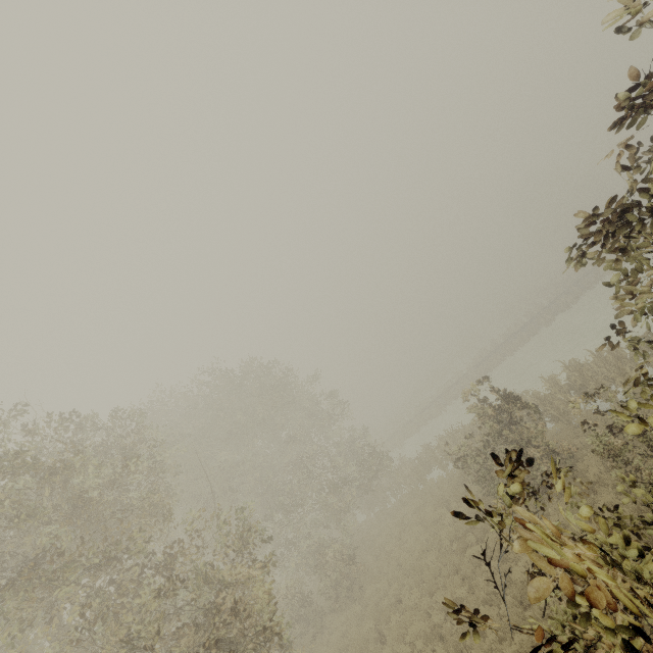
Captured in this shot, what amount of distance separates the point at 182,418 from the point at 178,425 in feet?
4.66

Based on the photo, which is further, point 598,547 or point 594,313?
point 594,313

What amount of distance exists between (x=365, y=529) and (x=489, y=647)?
15.6 m

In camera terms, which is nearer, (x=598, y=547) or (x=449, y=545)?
(x=598, y=547)

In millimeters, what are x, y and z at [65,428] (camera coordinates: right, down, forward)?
(-6980, 2718, 8742)

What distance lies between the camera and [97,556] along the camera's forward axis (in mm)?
6543

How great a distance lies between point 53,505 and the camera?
7.72 metres

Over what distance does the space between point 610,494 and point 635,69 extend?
34.3 ft

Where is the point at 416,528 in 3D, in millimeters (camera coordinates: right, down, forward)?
(4468, 9971, 16156)

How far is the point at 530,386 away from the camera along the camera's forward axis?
25.0 metres

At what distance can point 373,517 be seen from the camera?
22.7 m

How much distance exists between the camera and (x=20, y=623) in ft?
20.2

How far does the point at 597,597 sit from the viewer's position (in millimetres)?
1024

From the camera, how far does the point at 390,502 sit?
919 inches

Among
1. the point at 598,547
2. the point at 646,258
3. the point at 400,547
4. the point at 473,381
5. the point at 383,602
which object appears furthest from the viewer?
the point at 473,381

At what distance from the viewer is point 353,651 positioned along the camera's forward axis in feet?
37.7

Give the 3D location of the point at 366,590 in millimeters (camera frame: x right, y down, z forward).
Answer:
(1794, 11739, 14531)

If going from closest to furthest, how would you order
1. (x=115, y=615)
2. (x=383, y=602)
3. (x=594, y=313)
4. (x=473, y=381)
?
(x=115, y=615) < (x=383, y=602) < (x=594, y=313) < (x=473, y=381)

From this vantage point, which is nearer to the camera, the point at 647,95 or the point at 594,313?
the point at 647,95

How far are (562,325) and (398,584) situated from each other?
3018 cm
